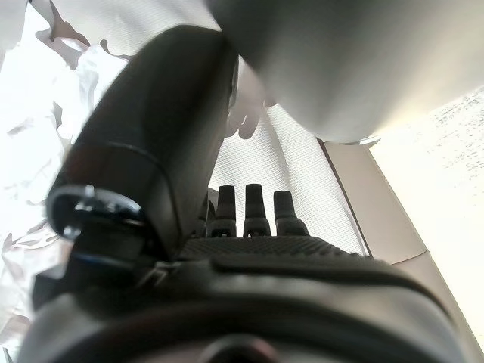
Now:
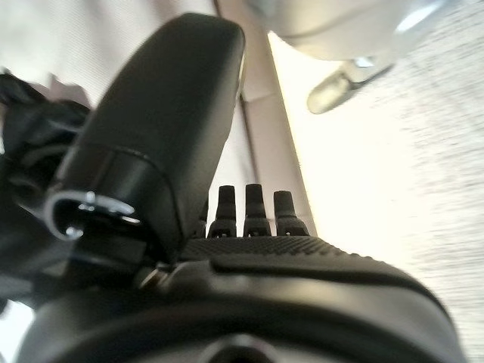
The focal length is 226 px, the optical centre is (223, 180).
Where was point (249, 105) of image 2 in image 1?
[329, 147]
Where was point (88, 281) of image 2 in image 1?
on the gripper
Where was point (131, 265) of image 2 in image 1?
on the gripper
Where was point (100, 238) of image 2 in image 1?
on the gripper
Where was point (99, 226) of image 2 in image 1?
on the gripper
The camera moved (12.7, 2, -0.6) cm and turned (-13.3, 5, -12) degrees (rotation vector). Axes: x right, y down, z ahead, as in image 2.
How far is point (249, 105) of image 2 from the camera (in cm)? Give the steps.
In image 1: (329, 147)
Lens distortion: small
Corrected for the turn = (329, 147) rotated by (13.3, -5, 12) degrees = (321, 115)
Shift in x = 321 - 249 = 72 px
Pixels from centre = 321 - 223 = 98 px
Depth = (focal length * move right - pixels from centre * move ahead) / shift = (226 * 12.7 - 98 * (-0.6)) / 72 = (2870.2 - (-58.8)) / 72 = 2929 / 72 = 40.7 cm
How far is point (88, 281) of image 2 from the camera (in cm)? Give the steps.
In image 1: it moves with the camera, so can't triangulate
Depth ≈ 5.3 cm
